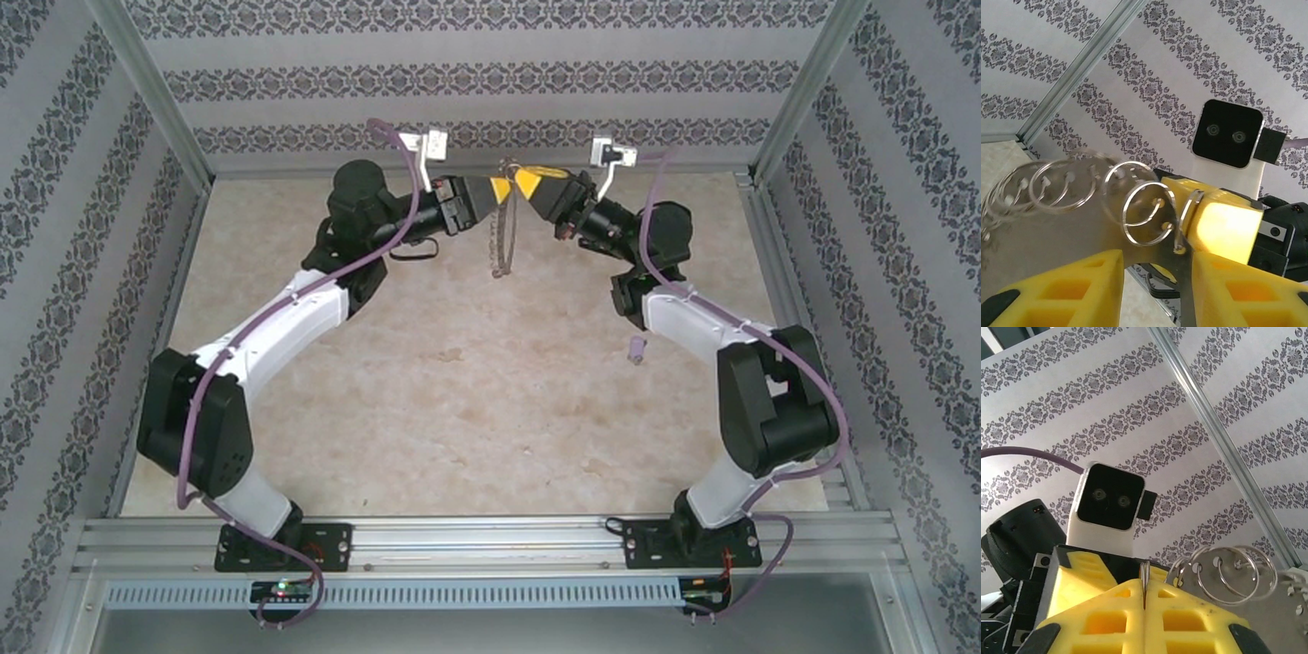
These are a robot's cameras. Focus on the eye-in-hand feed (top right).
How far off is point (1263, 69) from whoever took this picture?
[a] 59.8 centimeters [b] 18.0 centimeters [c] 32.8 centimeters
[a]
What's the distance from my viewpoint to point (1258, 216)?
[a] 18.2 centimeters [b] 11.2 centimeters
[b]
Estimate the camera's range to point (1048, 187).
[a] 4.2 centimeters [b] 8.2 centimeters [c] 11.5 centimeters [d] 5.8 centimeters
[c]
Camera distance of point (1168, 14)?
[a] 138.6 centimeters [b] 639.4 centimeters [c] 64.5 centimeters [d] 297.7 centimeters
[c]
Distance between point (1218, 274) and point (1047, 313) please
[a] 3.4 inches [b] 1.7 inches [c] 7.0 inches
[b]
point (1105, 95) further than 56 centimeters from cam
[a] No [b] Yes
[b]
